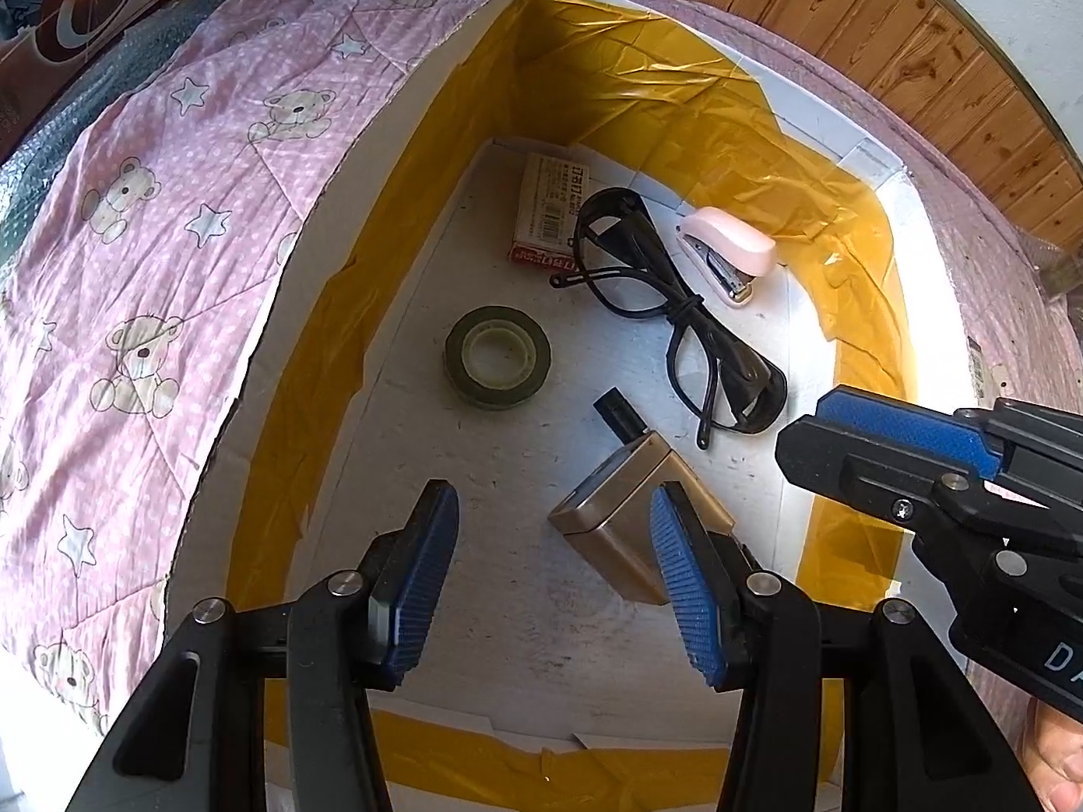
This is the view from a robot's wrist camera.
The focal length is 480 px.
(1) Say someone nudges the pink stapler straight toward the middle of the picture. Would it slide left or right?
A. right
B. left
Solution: B
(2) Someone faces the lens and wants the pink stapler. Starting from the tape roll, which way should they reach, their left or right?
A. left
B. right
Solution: A
